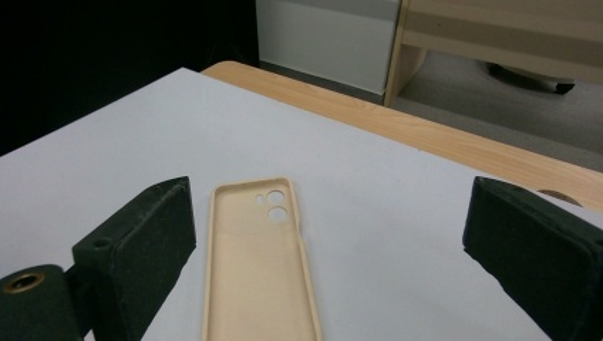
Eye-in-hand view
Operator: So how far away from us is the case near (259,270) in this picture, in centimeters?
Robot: 25.0 centimeters.
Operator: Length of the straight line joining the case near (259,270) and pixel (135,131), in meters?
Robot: 0.265 meters.
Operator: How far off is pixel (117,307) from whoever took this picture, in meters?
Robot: 0.061 meters.
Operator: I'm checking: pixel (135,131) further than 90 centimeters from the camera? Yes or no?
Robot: No.
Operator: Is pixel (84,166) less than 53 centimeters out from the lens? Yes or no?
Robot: Yes.
